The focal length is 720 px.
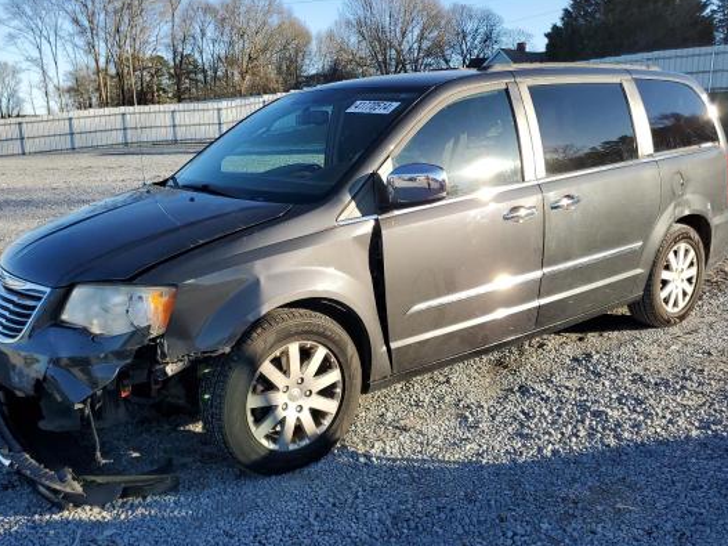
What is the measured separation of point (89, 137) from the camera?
116ft

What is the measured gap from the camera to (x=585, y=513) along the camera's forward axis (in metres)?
3.06

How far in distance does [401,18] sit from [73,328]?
2956 inches

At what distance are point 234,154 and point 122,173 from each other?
611 inches

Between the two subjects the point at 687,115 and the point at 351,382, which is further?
the point at 687,115

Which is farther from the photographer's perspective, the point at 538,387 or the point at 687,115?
the point at 687,115

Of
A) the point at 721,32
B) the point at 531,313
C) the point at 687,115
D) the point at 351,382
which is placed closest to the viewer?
the point at 351,382

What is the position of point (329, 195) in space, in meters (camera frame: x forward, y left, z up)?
(3.52, 0.17, 0.38)

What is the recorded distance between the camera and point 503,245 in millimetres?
4004

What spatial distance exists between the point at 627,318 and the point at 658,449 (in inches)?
86.5

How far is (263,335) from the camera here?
10.5ft

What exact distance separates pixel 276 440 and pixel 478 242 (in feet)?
4.88

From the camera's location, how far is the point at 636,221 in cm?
480

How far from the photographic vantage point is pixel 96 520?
3065 millimetres

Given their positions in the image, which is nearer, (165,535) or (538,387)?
(165,535)

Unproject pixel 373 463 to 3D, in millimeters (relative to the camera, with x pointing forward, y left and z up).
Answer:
(3501, -47, -925)

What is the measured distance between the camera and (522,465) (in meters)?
3.46

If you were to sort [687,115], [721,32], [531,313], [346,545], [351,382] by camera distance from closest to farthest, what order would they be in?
[346,545] < [351,382] < [531,313] < [687,115] < [721,32]

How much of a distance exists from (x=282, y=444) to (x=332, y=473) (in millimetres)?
279

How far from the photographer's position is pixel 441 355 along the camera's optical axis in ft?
12.8

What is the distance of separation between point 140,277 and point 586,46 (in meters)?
62.5

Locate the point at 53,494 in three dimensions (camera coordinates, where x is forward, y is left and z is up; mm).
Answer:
(3012, 1304, -927)

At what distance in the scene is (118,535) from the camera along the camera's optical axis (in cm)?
296
